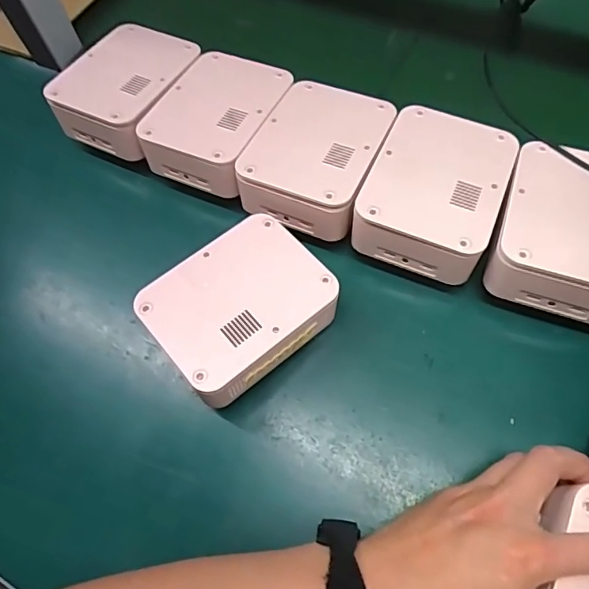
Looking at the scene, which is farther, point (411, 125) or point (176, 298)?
point (411, 125)

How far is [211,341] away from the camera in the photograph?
0.347 metres

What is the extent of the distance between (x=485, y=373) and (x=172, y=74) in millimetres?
372

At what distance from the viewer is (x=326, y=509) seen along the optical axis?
0.352 m

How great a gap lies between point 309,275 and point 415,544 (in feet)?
0.606

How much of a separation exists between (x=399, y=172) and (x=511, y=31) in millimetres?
293

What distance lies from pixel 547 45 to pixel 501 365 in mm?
389

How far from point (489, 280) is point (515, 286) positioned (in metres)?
0.019

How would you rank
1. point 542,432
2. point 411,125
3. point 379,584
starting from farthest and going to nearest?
point 411,125, point 542,432, point 379,584

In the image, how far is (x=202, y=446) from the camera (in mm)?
379

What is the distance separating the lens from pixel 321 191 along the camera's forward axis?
1.239 ft

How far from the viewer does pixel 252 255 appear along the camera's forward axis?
1.244ft

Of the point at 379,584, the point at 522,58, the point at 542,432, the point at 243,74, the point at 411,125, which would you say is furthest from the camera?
the point at 522,58

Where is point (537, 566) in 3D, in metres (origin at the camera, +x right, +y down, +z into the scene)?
(0.121, 0.135, 0.251)

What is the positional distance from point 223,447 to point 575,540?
0.232 m

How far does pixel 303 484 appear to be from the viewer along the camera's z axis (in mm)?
361

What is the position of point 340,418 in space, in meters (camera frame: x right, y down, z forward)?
(0.034, 0.092, 0.373)

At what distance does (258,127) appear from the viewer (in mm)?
420

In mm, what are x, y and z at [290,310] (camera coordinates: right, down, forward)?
(-3, 11, 356)

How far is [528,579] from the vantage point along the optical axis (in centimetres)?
25.1

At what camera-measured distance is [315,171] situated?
1.276 ft

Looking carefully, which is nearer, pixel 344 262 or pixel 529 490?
pixel 529 490

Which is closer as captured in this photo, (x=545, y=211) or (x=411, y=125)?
(x=545, y=211)
